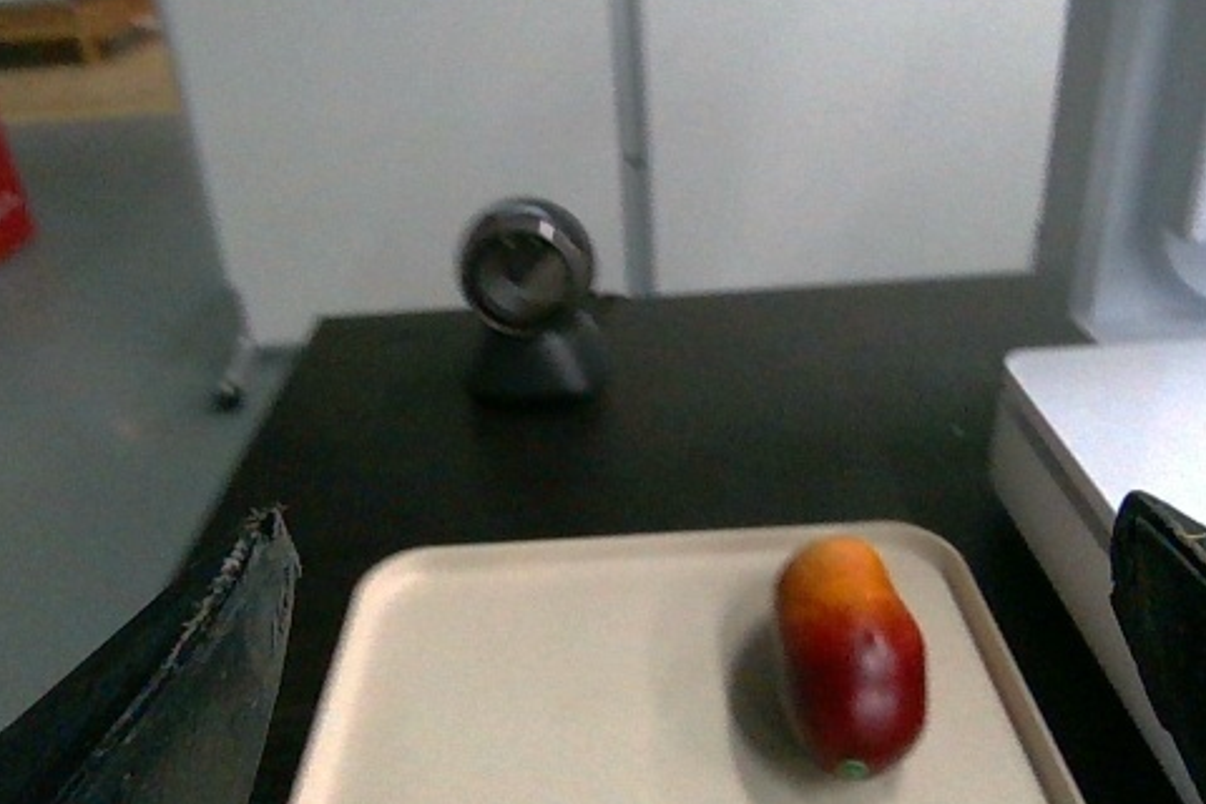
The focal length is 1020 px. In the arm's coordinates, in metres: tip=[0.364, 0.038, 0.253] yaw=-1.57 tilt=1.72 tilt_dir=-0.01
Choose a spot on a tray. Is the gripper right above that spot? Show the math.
Tray: at (551, 717)
Spot straight below the gripper: below the picture
Gap right in the picture ≈ -0.047 m
Gap up in the picture ≈ 0.265 m
Picture right, in the arm's axes = (cos(yaw), sin(yaw)) = (cos(-1.57), sin(-1.57)) = (0.001, -1.000)
Picture up, in the arm's axes = (-sin(yaw), cos(yaw)) = (1.000, 0.001)
Move = gap right * picture right + gap up * picture up = -0.047 * (0.001, -1.000) + 0.265 * (1.000, 0.001) = (0.265, 0.047) m
New position = tip + move = (0.364, 0.038) + (0.265, 0.047) = (0.629, 0.085) m
Length of the move = sqrt(0.265^2 + 0.047^2) = 0.269 m
Lined up (within 0.02 m)? 0.269 >= 0.02, so no
